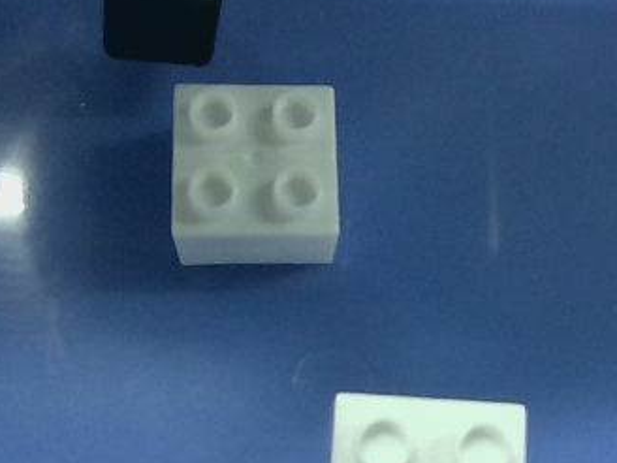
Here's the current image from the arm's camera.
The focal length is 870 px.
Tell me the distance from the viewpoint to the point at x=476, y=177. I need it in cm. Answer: 19.4 cm.
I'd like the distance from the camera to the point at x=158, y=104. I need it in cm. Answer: 19.6 cm.
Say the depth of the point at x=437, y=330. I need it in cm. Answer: 18.2 cm.
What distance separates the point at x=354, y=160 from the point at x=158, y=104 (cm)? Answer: 4.5 cm.
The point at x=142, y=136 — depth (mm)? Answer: 193 mm.
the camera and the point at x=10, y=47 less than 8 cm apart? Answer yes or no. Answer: No.
